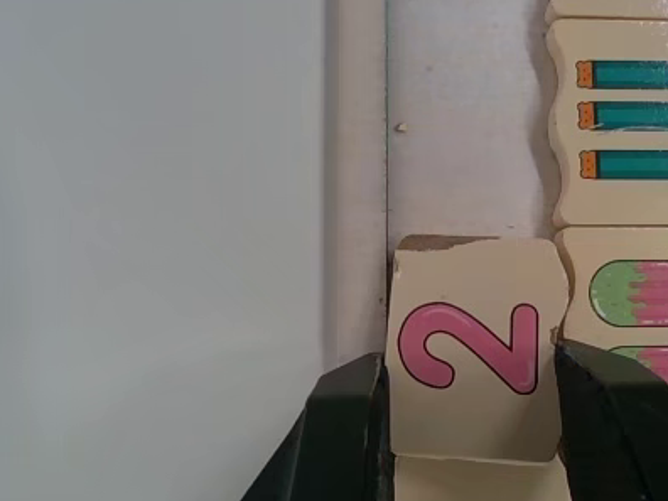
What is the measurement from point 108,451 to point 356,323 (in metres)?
0.04

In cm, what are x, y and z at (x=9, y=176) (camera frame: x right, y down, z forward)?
(-5.4, -1.2, 11.8)

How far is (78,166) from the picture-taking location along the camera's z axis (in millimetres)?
117

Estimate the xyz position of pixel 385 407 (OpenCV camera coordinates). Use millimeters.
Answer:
(7, 21, 88)

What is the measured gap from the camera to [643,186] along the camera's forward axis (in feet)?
0.34

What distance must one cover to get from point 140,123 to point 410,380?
2.49 inches

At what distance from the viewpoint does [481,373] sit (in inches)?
3.70

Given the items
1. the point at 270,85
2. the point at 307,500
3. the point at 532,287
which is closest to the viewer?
the point at 307,500

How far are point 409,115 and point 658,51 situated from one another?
0.143 feet

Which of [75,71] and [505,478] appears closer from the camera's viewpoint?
[505,478]

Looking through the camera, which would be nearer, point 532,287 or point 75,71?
point 532,287

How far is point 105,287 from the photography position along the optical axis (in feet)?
0.37

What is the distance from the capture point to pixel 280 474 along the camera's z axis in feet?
0.23

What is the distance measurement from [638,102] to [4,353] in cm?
11.2

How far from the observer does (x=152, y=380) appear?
110mm

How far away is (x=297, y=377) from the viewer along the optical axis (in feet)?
0.36

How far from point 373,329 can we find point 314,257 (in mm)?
16

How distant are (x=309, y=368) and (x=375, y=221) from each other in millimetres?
26

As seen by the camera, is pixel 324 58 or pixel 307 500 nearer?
pixel 307 500

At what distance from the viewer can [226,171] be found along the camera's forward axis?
115 mm

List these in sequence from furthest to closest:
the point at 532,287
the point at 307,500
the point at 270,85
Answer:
the point at 270,85, the point at 532,287, the point at 307,500

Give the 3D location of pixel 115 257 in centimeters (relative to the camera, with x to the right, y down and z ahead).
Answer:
(-3.6, 0.1, 11.4)

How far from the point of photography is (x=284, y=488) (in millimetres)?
69
